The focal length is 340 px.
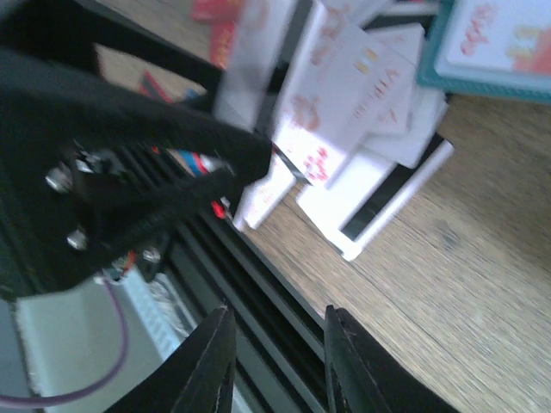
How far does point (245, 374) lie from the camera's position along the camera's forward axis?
256 mm

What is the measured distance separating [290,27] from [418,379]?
176 millimetres

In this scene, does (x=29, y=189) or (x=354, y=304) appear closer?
(x=29, y=189)

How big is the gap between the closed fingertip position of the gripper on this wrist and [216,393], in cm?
2.4

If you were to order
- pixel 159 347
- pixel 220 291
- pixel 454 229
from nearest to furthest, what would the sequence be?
pixel 454 229
pixel 220 291
pixel 159 347

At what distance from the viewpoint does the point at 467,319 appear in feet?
0.52

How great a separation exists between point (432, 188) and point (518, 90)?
0.06 m

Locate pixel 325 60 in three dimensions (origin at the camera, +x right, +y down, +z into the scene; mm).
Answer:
(31, -89, 204)

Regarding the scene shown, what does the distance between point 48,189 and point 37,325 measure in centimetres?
70.0

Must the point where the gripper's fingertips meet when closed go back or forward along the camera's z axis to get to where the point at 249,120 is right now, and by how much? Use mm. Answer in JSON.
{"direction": "forward", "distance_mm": 34}

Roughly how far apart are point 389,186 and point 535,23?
0.293ft

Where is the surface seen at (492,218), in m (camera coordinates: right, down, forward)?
(0.100, 0.006, 0.152)

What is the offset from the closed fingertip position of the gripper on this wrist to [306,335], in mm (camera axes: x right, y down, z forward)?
(20, 51, 126)

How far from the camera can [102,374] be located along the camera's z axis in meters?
0.42

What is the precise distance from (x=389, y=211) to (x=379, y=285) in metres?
0.04

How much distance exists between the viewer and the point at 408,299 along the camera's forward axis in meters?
0.18

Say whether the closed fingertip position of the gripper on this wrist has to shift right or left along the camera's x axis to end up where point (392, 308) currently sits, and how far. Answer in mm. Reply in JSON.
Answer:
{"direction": "right", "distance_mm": 63}

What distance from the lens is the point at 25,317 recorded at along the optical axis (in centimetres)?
67.2

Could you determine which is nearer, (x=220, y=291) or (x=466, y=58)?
(x=466, y=58)

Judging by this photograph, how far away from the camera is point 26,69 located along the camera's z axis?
0.220ft

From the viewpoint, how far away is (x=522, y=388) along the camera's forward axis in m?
0.14

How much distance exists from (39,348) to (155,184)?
492mm

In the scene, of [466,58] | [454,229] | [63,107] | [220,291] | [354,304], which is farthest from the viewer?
[220,291]

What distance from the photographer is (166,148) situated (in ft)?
0.29

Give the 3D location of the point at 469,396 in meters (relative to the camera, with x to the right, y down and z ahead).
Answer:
(0.093, 0.090, 0.157)

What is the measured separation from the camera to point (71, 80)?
2.87 inches

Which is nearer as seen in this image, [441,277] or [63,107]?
[63,107]
